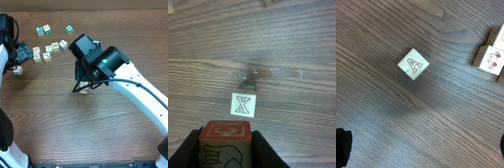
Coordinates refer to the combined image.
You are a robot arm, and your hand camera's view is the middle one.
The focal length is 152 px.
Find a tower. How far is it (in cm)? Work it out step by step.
Pixel: (243, 104)
Endpoints: (231, 98), (256, 101)
Size in the image = √((256 - 231)² + (101 - 98)²) = 25 px
Actual size ≈ 3.1 cm
Distance = focal length · actual size / size in the image = 152 · 3.1 / 25 = 18.8 cm
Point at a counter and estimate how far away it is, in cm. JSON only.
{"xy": [316, 116], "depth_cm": 26.0}
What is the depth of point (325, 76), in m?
0.252
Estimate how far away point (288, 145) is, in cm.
27.3
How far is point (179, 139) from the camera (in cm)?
31.5
